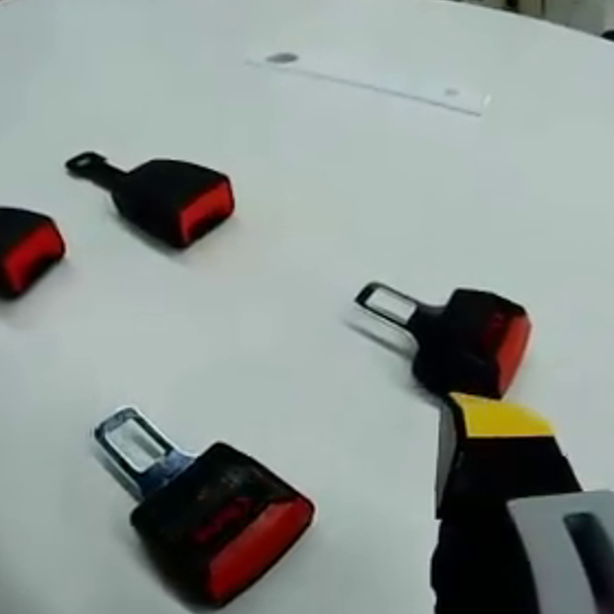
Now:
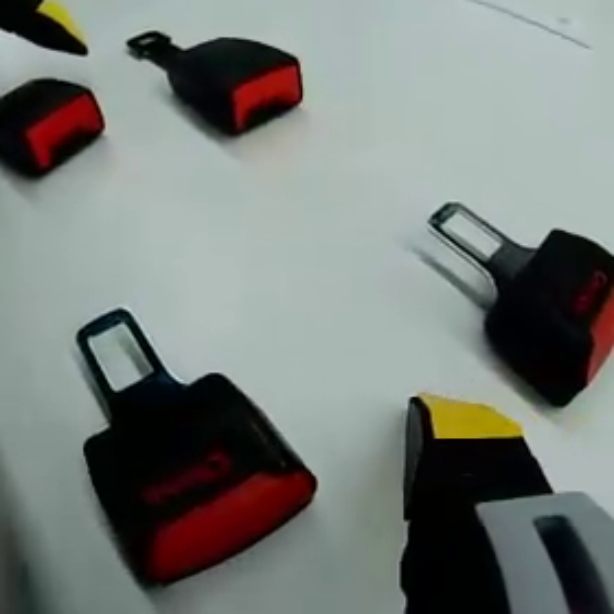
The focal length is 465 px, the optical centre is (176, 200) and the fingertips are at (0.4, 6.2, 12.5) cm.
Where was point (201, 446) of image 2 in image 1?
[223, 496]
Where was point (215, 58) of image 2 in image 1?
[157, 180]
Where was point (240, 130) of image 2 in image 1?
[186, 243]
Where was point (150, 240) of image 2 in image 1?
[129, 347]
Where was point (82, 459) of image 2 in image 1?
[130, 531]
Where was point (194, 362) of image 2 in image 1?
[193, 440]
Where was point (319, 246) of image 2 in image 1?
[269, 333]
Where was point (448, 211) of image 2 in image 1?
[370, 289]
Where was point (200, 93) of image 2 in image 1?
[145, 212]
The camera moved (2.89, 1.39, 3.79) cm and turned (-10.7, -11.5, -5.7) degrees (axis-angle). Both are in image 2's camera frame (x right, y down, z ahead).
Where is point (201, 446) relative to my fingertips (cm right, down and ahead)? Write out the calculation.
Match in image 1: (223, 496)
Lens distortion: large, but it has little effect on this depth
Corrected for the turn = (223, 496) rotated by (10.7, 11.5, 5.7) degrees = (287, 400)
Disparity in x = 287 - 201 = 86 px
Pixels from centre = 287 - 176 = 111 px
Depth = (focal length * move right - pixels from centre * move ahead) / disparity = (465 * 2.89 - 111 * 3.79) / 86 = (1343.85 - 420.69) / 86 = 923.16 / 86 = 10.7 cm
Right of the camera ≈ 0.6 cm
Down from the camera ≈ 6.3 cm
From the fingertips = (right, down, depth) - fingertips = (0.6, 6.3, 10.7) - (0.4, 6.2, 12.5) = (0.2, 0.1, -1.8) cm
Would the fingertips close on that exact spot? yes
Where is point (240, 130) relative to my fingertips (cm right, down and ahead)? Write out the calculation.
Match in image 1: (186, 243)
Lens distortion: small
Corrected for the turn = (186, 243) rotated by (10.7, 11.5, 5.7) degrees = (281, 161)
Disparity in x = 281 - 240 = 41 px
Pixels from centre = 281 - 176 = 105 px
Depth = (focal length * move right - pixels from centre * move ahead) / disparity = (465 * 2.89 - 105 * 3.79) / 41 = (1343.85 - 397.95) / 41 = 945.9 / 41 = 23.1 cm
Right of the camera = (x - centre x) * depth / focal length = (240 - 176) * 23.1 / 465 = 3.2 cm
Down from the camera = (y - centre y) * depth / focal length = (130 - 200) * 23.1 / 465 = -3.5 cm
From the fingertips = (right, down, depth) - fingertips = (3.2, -3.5, 23.1) - (0.4, 6.2, 12.5) = (2.8, -9.7, 10.6) cm
Would the fingertips close on that exact spot? no
